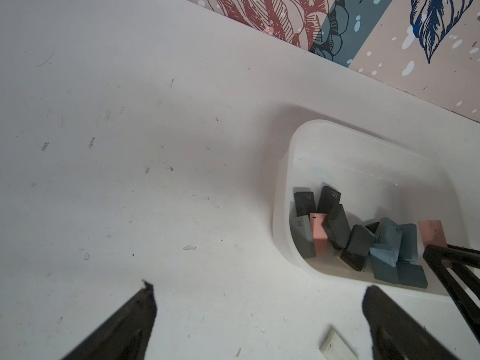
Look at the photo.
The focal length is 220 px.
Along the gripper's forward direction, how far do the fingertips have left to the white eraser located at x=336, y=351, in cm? 6.5 centimetres.
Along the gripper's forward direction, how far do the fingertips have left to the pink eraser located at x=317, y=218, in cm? 14.5 centimetres.
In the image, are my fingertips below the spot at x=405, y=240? Yes.
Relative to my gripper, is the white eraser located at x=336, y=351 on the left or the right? Right.
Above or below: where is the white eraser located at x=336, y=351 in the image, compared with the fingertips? Below.
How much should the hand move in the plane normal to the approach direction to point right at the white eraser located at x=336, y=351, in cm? Right 8.6 centimetres, down 17.8 centimetres.
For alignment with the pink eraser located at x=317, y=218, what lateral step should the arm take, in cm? Right 7.2 centimetres.
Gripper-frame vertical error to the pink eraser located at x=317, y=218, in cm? Down 7.3 centimetres.
